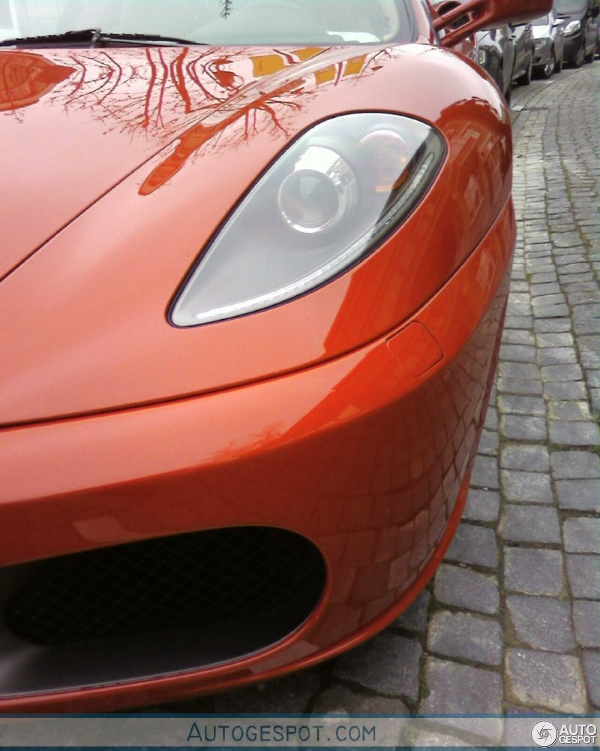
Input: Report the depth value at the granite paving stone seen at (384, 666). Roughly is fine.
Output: 6 feet.
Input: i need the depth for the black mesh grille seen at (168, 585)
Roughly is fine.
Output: 5 feet.
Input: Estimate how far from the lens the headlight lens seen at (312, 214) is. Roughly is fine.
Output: 5 feet.
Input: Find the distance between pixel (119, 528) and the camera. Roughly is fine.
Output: 4 feet.
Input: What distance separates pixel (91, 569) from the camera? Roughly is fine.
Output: 5 feet.
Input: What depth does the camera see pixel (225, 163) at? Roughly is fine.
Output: 5 feet.
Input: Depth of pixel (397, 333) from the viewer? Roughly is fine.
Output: 5 feet.
